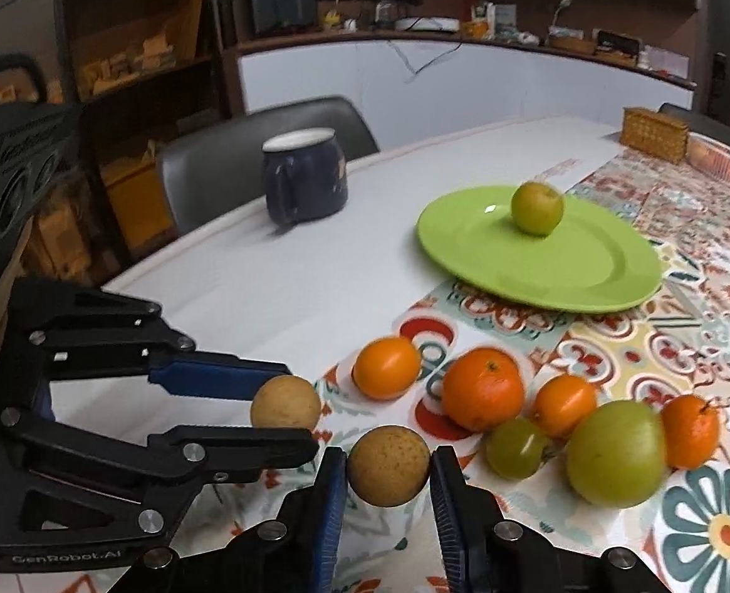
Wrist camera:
which nearer the surface at <339, 209> or the surface at <480, 148> ... The surface at <339, 209>.
farther from viewpoint the surface at <359, 187> vs the surface at <139, 94> ... The surface at <139, 94>.
depth to the surface at <658, 139> ... 64.0 centimeters.
